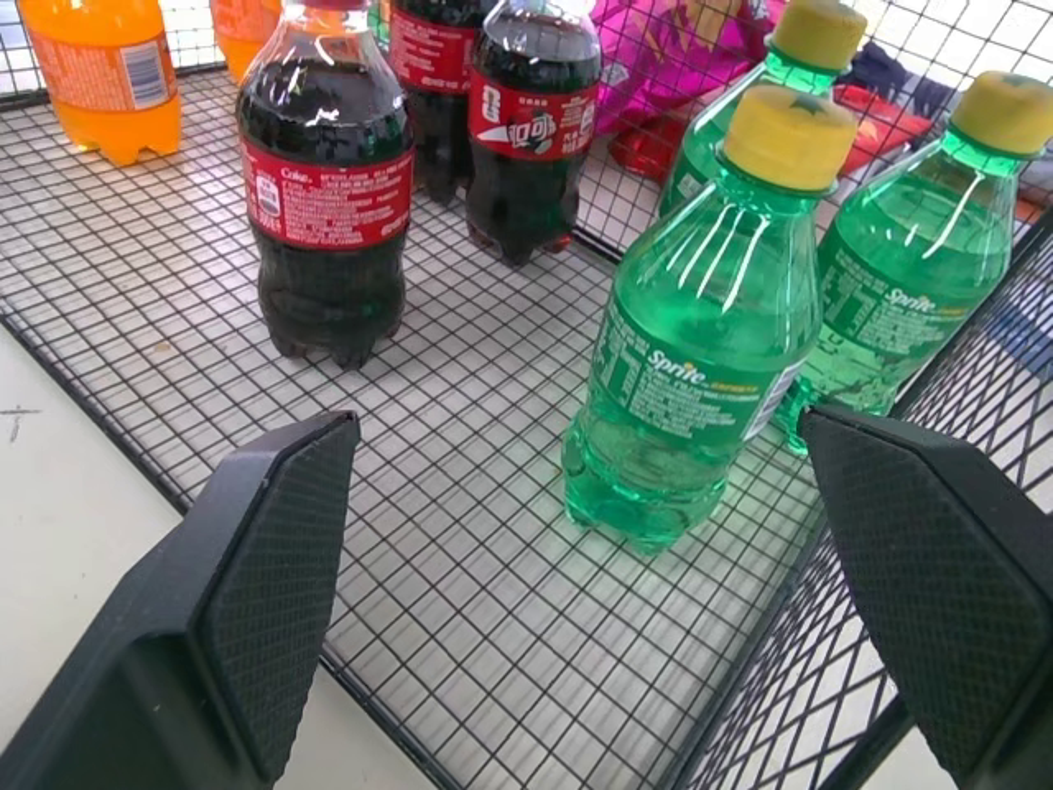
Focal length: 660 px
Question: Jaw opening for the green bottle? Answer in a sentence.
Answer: My estimate is 0.059 metres.

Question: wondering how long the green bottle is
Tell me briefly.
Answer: Best guess, 0.157 metres.

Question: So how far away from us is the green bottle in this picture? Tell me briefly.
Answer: 0.176 metres.

